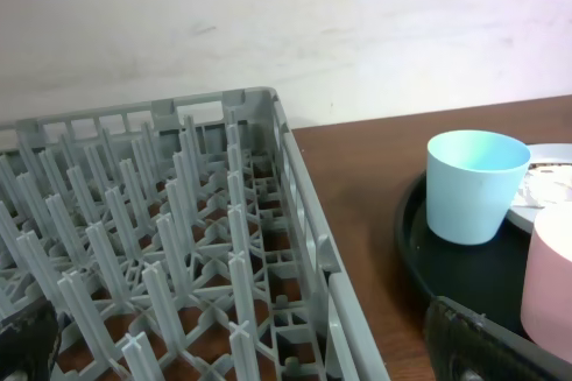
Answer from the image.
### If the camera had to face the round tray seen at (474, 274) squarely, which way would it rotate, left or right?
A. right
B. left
A.

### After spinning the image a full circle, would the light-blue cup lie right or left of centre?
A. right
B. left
A.

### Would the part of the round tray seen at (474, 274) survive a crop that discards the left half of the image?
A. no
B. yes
B.

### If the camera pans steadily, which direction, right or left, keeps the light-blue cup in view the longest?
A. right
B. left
A.

